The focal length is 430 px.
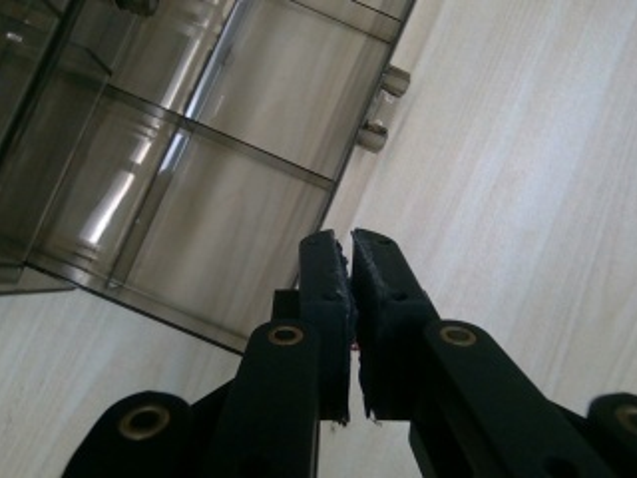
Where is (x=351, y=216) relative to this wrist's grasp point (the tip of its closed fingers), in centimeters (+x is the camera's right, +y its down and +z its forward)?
(0.8, -1.7, 7.3)

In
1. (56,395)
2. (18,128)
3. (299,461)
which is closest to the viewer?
(299,461)

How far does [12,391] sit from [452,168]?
0.686 ft

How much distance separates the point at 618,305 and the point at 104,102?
23.9cm

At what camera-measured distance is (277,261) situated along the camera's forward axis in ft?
0.602

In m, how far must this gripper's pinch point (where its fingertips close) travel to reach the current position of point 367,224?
0.075

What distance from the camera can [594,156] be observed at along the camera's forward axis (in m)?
0.192

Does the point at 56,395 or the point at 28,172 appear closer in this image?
the point at 28,172

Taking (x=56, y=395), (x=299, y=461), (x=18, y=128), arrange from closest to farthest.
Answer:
(x=299, y=461) → (x=18, y=128) → (x=56, y=395)

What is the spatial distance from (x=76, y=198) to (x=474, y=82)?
180mm

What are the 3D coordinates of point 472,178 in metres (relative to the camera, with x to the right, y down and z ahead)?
(0.067, -0.026, 0.189)

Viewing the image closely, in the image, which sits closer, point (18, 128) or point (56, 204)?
point (18, 128)

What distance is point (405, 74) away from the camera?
17.1cm

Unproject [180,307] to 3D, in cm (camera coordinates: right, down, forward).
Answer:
(-5.8, 2.9, 18.1)

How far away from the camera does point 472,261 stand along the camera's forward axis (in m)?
0.187

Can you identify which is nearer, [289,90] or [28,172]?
[28,172]

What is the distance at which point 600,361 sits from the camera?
18.6 centimetres

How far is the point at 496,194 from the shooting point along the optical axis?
189mm

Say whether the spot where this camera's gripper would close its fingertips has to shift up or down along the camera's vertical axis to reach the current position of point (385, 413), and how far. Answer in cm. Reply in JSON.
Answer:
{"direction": "down", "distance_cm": 2.5}

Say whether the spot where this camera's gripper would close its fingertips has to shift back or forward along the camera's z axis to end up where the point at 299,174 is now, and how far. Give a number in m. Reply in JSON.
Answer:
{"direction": "forward", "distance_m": 0.072}

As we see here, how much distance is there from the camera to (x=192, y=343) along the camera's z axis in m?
0.180

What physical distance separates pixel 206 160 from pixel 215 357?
8.4 cm

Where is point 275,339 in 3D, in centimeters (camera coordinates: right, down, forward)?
(-0.7, 1.6, 7.0)

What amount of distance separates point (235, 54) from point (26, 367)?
0.526 ft

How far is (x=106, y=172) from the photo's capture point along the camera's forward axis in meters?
0.183

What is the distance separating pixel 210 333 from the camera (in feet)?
0.592

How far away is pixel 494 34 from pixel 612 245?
0.348ft
